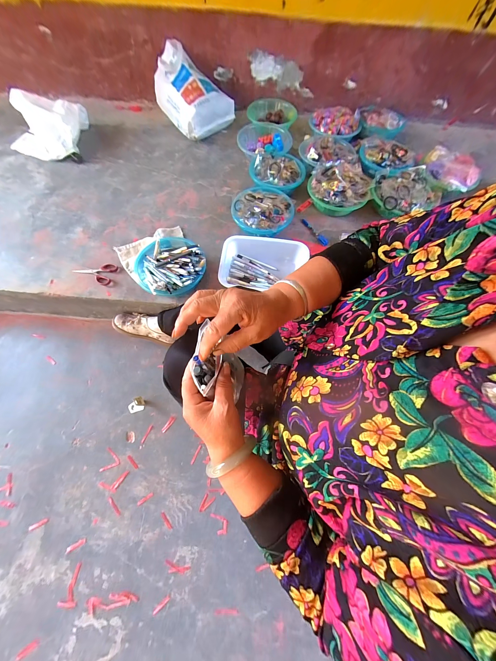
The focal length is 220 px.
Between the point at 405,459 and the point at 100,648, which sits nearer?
the point at 405,459

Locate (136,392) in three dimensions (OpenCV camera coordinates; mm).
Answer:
(-403, 224, 807)

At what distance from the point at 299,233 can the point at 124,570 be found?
1223 millimetres

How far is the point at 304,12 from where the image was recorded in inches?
40.23

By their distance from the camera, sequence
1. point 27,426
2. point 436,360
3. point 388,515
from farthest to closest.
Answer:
point 27,426
point 436,360
point 388,515

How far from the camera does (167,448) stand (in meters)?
0.75

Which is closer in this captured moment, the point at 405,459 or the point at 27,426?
the point at 405,459

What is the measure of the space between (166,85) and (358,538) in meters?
1.75

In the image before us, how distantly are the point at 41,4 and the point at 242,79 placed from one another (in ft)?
2.95

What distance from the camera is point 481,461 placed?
13.2 cm

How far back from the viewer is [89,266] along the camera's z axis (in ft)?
2.69

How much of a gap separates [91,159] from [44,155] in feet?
0.65

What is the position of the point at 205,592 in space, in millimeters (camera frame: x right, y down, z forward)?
(-116, 720, 612)

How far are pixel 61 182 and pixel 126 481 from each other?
125.5cm

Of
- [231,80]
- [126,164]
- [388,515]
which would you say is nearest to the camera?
[388,515]

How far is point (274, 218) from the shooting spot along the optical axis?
2.570 ft

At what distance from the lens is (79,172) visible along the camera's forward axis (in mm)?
1023

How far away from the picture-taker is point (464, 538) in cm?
12.4

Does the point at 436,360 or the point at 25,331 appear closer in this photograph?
the point at 436,360

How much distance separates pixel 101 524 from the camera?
0.66 metres

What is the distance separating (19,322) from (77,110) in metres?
1.02

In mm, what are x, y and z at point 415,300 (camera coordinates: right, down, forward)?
(163, -30, 217)

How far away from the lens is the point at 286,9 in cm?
96.7
